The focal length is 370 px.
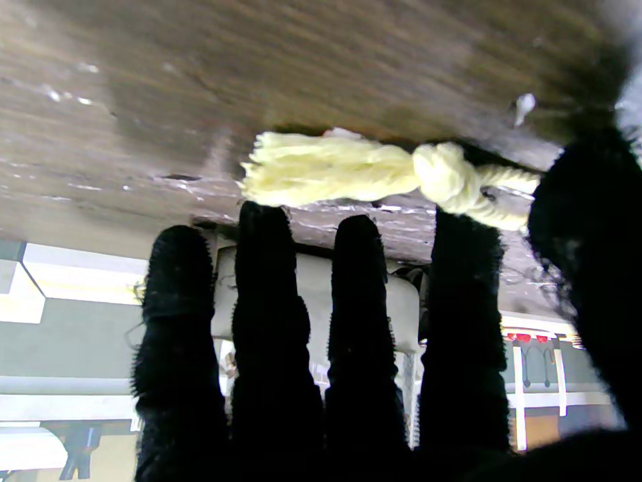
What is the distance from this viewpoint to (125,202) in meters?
0.188

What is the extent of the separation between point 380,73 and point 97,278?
48.8 cm

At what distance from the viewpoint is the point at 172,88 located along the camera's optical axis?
79 mm

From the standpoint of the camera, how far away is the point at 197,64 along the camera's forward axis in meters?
0.070

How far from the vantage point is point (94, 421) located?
0.423 meters

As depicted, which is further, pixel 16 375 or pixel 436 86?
pixel 16 375

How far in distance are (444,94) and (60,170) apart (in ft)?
0.492

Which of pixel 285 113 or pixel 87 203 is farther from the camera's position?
pixel 87 203

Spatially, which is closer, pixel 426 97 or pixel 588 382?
pixel 426 97

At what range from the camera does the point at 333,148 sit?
0.090 metres

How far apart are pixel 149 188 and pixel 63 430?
409 mm

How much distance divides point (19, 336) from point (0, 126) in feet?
1.369

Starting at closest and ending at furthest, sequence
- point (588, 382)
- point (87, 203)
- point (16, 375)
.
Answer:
point (87, 203) → point (16, 375) → point (588, 382)

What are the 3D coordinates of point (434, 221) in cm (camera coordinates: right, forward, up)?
(4.7, 15.0, 0.8)

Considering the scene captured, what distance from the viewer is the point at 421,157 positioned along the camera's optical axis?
0.087m

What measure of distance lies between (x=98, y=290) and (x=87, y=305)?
21 mm

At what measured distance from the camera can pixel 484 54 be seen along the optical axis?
0.058 m

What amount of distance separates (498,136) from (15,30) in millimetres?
98

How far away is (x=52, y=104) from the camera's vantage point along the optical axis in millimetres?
93

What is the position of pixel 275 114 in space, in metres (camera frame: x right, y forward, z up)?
(-0.010, 0.084, 0.029)

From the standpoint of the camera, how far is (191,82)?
0.248ft

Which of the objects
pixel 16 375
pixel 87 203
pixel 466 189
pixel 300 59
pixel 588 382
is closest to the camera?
pixel 300 59

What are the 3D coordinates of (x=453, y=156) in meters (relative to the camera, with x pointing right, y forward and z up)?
(0.031, 0.085, 0.019)
